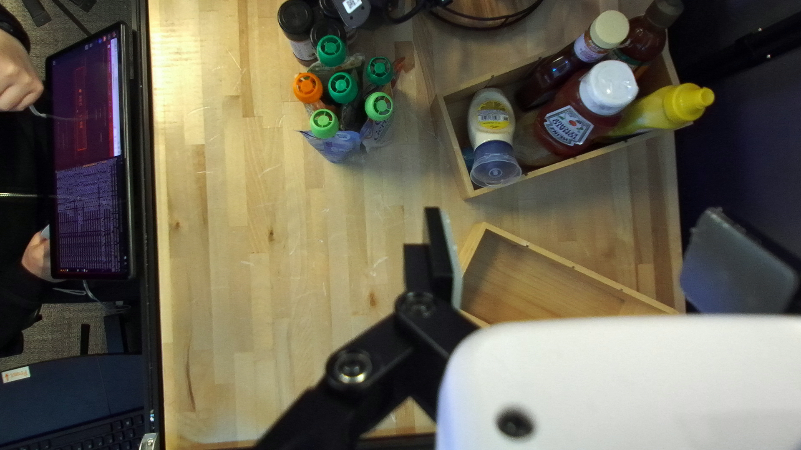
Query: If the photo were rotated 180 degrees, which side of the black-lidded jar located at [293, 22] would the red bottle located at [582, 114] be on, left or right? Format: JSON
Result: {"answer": "left"}
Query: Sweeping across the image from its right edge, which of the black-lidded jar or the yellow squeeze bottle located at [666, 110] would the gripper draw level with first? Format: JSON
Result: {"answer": "the yellow squeeze bottle"}
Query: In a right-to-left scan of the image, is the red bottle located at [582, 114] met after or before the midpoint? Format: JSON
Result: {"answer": "before"}
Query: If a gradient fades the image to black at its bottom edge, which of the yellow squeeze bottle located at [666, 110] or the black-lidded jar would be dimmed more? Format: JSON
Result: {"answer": "the yellow squeeze bottle"}
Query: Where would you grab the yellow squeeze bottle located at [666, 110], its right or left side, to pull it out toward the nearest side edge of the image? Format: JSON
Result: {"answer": "right"}
